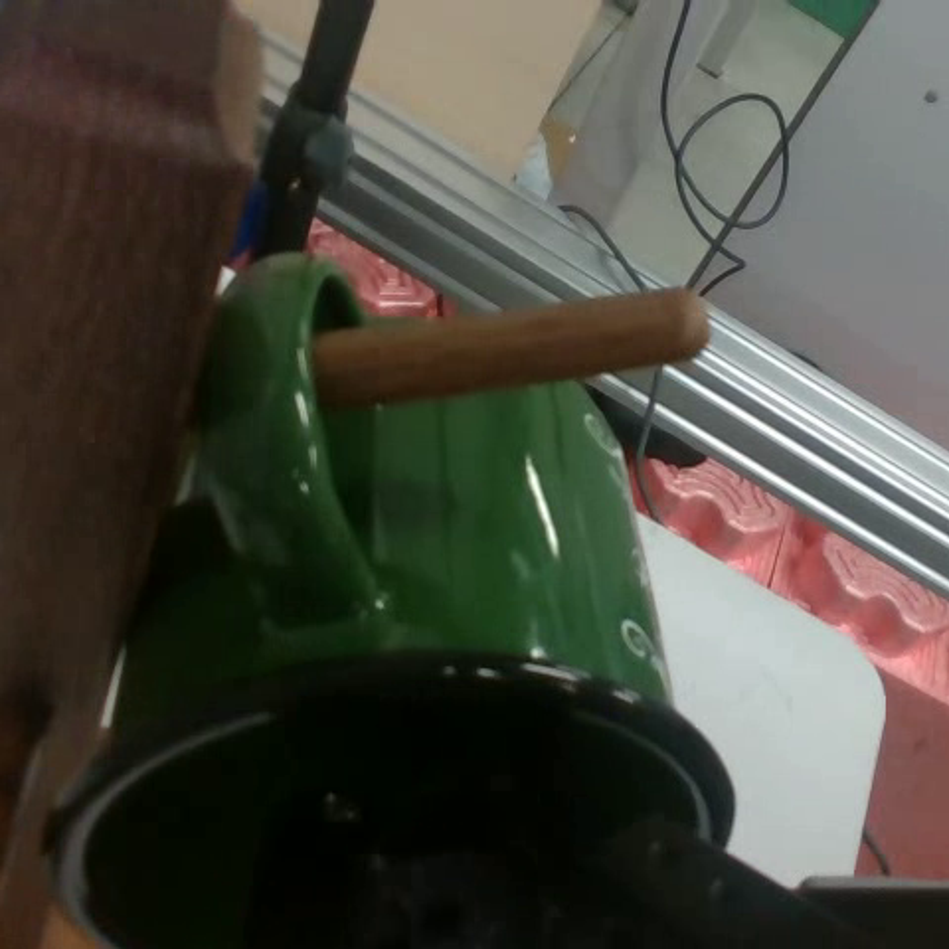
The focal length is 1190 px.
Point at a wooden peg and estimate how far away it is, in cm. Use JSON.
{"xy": [513, 346], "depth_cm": 13.7}
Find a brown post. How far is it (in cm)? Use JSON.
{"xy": [99, 394], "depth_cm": 12.8}
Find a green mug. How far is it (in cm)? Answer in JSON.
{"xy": [457, 536], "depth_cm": 15.0}
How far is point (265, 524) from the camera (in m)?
0.134
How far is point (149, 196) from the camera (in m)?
0.110
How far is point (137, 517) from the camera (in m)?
0.146
